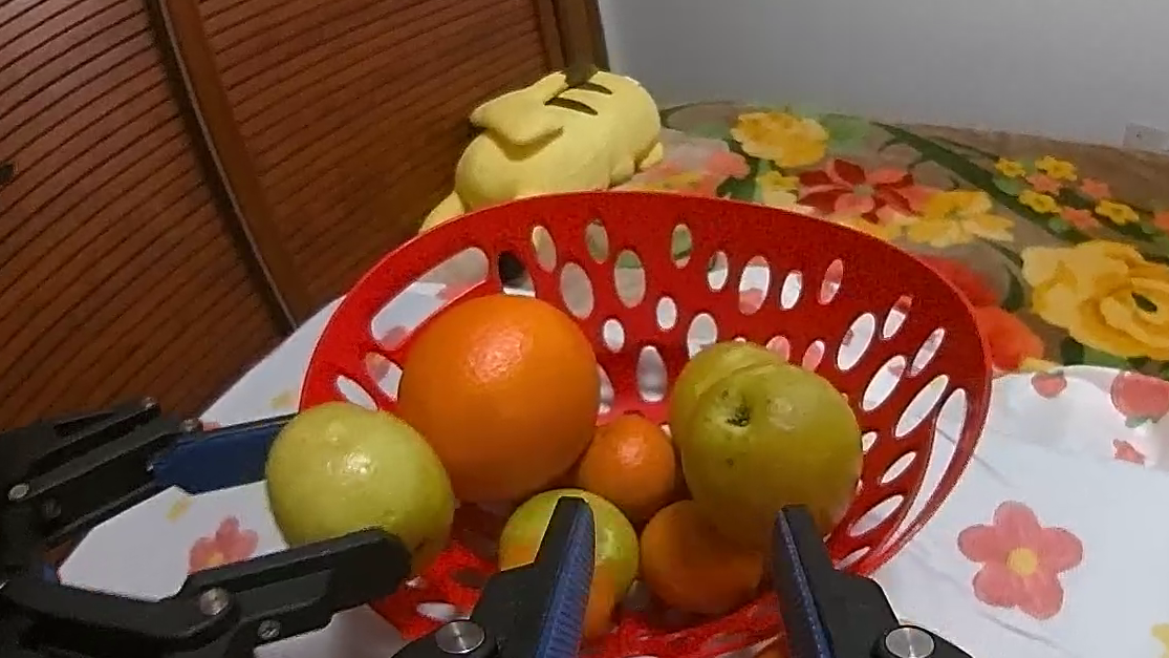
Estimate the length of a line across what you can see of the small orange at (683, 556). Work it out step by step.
Physical span ≈ 4.5 cm
Edges: (641, 538), (760, 589)
Span in the image = √((760 - 641)² + (589 - 538)²) = 129 px
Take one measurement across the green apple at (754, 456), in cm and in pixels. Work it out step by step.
Physical span ≈ 5.6 cm
Edges: (683, 473), (861, 433)
Span in the image = √((861 - 683)² + (473 - 433)²) = 182 px
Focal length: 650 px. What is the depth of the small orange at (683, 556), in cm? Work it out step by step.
Depth = focal length · physical span / span in the image = 650 · 4.5 / 129 = 22.7 cm
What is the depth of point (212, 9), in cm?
55.1
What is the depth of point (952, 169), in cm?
107.1
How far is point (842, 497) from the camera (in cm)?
18.8
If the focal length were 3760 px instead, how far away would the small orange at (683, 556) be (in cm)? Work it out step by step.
Depth = focal length · physical span / span in the image = 3760 · 4.5 / 129 = 131.2 cm
